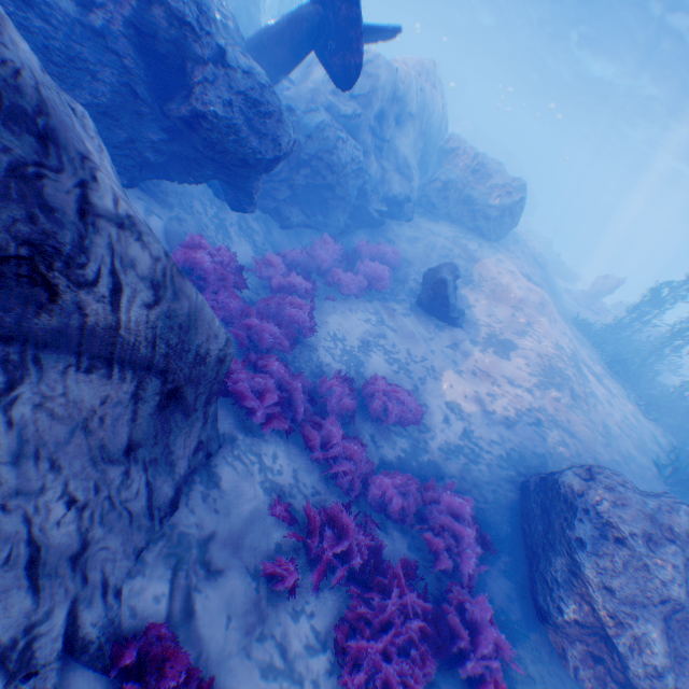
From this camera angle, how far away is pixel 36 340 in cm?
249

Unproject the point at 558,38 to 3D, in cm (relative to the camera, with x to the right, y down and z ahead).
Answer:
(1640, -2350, 2644)

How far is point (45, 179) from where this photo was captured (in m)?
2.28

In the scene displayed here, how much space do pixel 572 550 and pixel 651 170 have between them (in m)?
51.6

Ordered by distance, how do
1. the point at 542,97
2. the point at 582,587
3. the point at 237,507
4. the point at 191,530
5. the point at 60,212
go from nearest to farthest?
the point at 60,212 → the point at 191,530 → the point at 237,507 → the point at 582,587 → the point at 542,97

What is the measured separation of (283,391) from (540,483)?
18.9 ft

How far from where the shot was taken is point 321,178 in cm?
1177

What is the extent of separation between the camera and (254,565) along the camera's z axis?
4273 millimetres

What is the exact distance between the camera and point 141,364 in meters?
3.07

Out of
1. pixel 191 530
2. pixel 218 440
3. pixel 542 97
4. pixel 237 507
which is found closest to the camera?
pixel 191 530

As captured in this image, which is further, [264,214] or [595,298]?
[595,298]

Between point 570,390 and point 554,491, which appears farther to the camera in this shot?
point 570,390

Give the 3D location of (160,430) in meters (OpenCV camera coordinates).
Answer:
(-1.91, 0.89, 3.59)

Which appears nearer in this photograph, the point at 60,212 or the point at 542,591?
the point at 60,212

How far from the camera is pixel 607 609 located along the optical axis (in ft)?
17.3

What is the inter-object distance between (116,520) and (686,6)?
2754cm

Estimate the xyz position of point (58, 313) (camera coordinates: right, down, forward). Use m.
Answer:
(-2.02, -0.22, 2.44)

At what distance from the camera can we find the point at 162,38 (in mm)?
5961

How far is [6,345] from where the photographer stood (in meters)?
2.40

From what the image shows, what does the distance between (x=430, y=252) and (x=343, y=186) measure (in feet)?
14.1

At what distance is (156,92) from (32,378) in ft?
21.9

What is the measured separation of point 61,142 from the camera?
8.24 ft

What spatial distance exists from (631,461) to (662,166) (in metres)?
42.8
